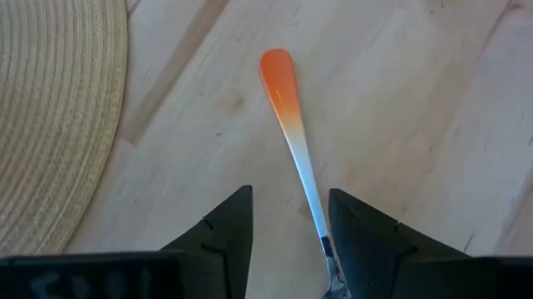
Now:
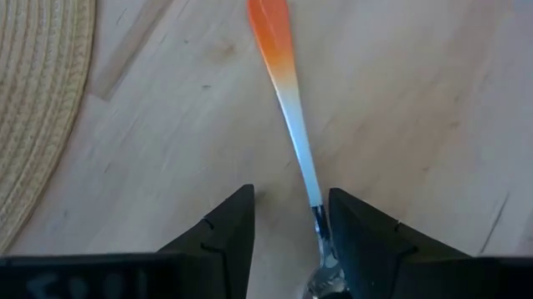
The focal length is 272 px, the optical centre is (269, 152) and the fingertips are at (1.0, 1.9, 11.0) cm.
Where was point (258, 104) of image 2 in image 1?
[265, 148]
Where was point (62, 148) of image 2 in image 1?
[97, 184]
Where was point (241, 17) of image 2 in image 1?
[252, 72]
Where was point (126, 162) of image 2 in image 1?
[151, 196]
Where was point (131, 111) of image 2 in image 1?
[155, 154]
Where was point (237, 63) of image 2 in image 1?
[246, 114]
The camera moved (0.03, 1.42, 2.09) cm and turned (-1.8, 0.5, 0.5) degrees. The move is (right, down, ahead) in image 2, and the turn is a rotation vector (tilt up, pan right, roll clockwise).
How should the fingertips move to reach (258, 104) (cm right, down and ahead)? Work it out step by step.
In image 1: (265, 148)
Lens distortion: small
Corrected for the turn = (265, 148) rotated by (1.8, -0.5, -0.5) degrees = (263, 139)
Shift in y = 139 - 104 = 35 px
Pixels from centre = 139 - 152 = -13 px
Depth = (focal length * move down - pixels from centre * move ahead) / shift = (272 * 1.42 - (-13) * 2.09) / 35 = (386.24 - (-27.17)) / 35 = 413.41 / 35 = 11.8 cm
Right of the camera = (x - centre x) * depth / focal length = (258 - 269) * 11.8 / 272 = -0.5 cm
Down from the camera = (y - centre y) * depth / focal length = (104 - 152) * 11.8 / 272 = -2.1 cm
Offset = (right, down, depth) - fingertips = (-0.5, -2.1, 11.8) - (1.0, 1.9, 11.0) = (-1.5, -4.0, 0.8) cm
If I closed now, would that point be between the fingertips? no
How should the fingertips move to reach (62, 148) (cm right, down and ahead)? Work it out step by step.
In image 1: (97, 184)
Lens distortion: small
Corrected for the turn = (97, 184) rotated by (1.8, -0.5, -0.5) degrees = (94, 177)
Shift in x = 94 - 62 = 32 px
Pixels from centre = 94 - 269 = -175 px
Depth = (focal length * move right - pixels from centre * move ahead) / shift = (272 * 0.03 - (-175) * 2.09) / 32 = (8.16 - (-365.75)) / 32 = 373.91 / 32 = 11.7 cm
Right of the camera = (x - centre x) * depth / focal length = (62 - 269) * 11.7 / 272 = -8.9 cm
Down from the camera = (y - centre y) * depth / focal length = (148 - 152) * 11.7 / 272 = -0.2 cm
Offset = (right, down, depth) - fingertips = (-8.9, -0.2, 11.7) - (1.0, 1.9, 11.0) = (-9.9, -2.1, 0.7) cm
If I closed now, would that point be between the fingertips? no
